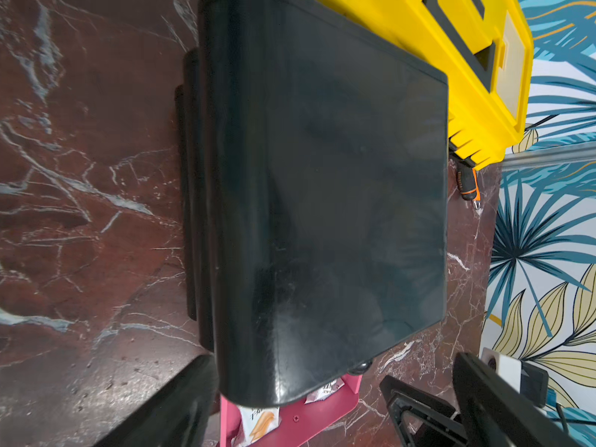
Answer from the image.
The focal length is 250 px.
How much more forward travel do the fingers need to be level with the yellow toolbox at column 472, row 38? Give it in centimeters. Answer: Roughly 24.0cm
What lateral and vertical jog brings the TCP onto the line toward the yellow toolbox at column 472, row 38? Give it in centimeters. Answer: Right by 14.0cm; up by 13.0cm
